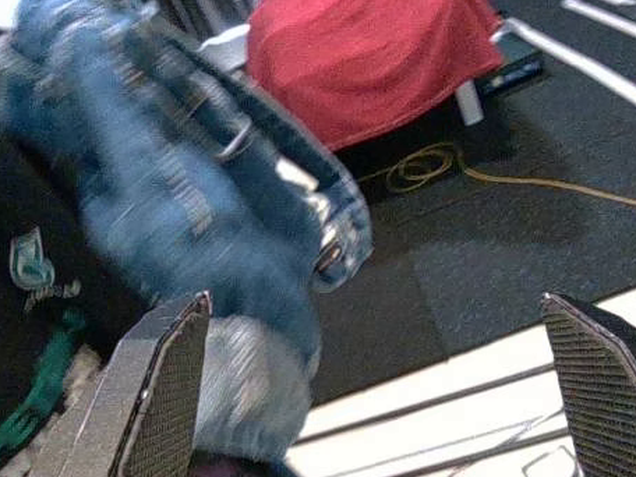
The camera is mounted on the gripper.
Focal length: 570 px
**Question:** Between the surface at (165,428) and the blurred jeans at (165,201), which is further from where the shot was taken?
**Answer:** the blurred jeans at (165,201)

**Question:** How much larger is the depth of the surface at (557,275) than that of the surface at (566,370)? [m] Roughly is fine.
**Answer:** ~0.95 meters

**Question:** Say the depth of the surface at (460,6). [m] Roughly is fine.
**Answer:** ~1.25 meters

